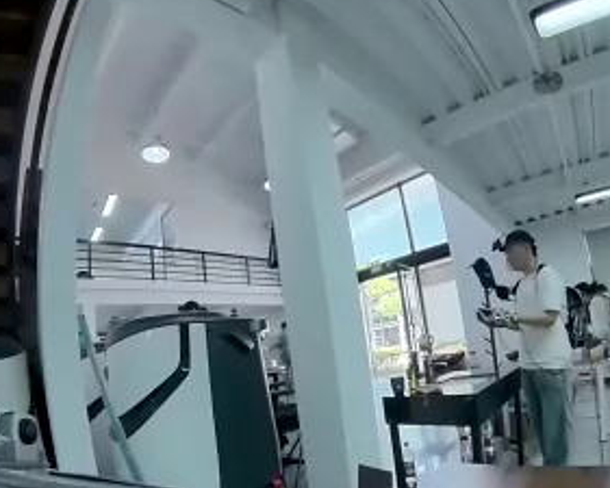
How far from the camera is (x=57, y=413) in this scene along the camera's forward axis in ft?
2.03

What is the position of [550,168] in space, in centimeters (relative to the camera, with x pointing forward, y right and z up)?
(338.9, 276.1, 102.3)

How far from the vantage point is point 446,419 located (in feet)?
3.93

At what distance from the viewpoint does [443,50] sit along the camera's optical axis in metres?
2.03

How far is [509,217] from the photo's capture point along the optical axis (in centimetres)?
461.6

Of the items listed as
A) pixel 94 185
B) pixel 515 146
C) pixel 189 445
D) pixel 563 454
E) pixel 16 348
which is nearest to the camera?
pixel 189 445

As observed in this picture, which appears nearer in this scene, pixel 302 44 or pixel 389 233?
pixel 302 44

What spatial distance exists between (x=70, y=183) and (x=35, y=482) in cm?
99.3

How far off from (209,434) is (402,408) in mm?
891

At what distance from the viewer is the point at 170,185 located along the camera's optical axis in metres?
6.71

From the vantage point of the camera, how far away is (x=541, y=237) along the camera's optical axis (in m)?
4.58

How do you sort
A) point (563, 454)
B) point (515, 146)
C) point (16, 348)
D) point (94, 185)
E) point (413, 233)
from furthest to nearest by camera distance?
point (413, 233), point (94, 185), point (515, 146), point (563, 454), point (16, 348)

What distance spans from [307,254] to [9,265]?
6.121 ft

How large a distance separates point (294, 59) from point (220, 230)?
6409 mm

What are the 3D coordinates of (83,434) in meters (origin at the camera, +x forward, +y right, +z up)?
(0.636, -0.574, -0.447)

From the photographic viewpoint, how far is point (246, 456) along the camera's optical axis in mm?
1091

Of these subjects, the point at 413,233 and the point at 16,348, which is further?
the point at 413,233

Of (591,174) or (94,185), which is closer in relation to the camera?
(591,174)

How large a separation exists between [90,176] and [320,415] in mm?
6389

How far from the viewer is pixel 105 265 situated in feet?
19.66

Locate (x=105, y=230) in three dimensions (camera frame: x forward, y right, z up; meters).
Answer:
(6.217, -4.011, 0.441)

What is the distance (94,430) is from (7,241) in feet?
4.07

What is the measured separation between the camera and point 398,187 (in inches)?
282.28
